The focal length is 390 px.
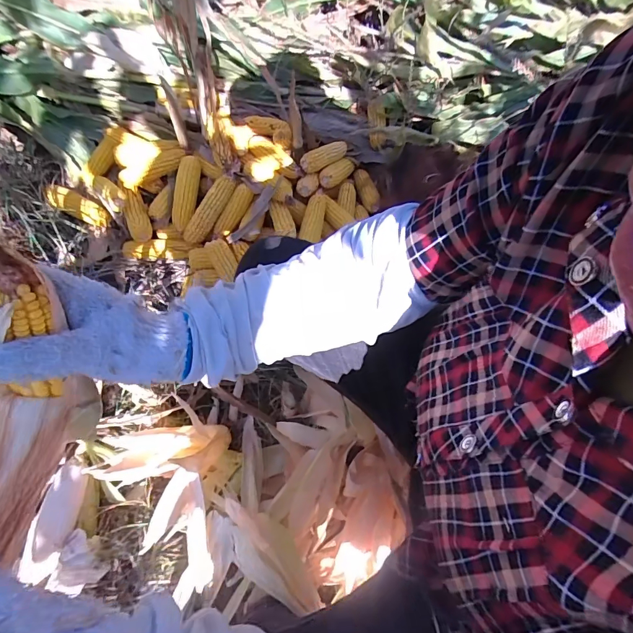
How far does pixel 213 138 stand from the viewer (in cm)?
93.5

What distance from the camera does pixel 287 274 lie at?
373 millimetres

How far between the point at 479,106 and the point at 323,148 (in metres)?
0.533

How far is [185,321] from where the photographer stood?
324 mm

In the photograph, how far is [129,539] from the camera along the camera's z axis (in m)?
0.673

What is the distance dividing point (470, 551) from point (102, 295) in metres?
0.315

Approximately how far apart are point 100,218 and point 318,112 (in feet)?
2.135

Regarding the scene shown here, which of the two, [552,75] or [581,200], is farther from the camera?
[552,75]

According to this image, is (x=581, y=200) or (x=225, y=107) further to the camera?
(x=225, y=107)

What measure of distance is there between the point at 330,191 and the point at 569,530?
0.912 m

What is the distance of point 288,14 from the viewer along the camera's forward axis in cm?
114.8

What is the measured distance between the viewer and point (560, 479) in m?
0.223

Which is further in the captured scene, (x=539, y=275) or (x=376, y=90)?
(x=376, y=90)

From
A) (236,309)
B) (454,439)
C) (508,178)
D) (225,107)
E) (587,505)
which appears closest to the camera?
(587,505)

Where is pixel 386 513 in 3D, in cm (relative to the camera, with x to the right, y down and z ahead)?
(10.3, 29.0, 59.4)

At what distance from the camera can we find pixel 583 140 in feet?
0.737

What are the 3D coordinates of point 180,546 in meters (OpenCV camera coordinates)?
(-0.243, 0.408, 0.706)

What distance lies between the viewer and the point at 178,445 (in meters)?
0.688

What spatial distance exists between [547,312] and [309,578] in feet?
1.796

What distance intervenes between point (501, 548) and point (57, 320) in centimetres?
31.8

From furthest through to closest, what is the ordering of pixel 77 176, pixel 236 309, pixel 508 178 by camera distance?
pixel 77 176 → pixel 236 309 → pixel 508 178

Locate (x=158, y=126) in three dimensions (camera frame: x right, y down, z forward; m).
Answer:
(-0.431, -0.518, 1.035)

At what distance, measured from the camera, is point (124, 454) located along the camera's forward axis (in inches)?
26.03
